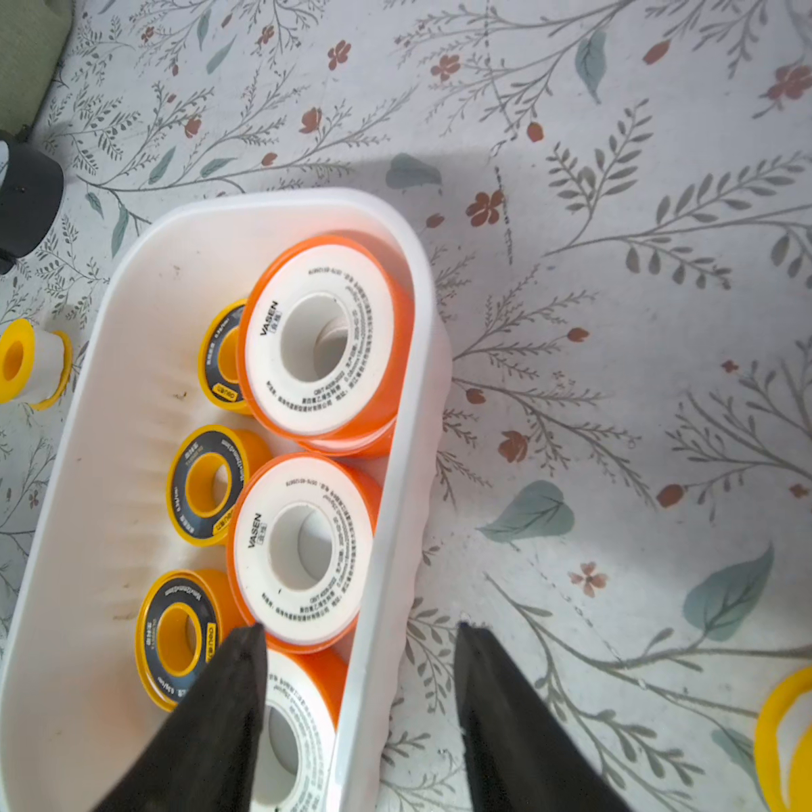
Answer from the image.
**A person stands opposite the camera, facing it. Is 'reach right from the black alarm clock' the right advice for getting the orange sealing tape spool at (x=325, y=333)?**
no

**With x increasing rightward, is the step dx from the black alarm clock to the image centre positive?**
yes

**If the lens is focused on the orange sealing tape spool, should I tell the photographer to turn the focus nearer or farther to sharpen the black alarm clock?**
farther

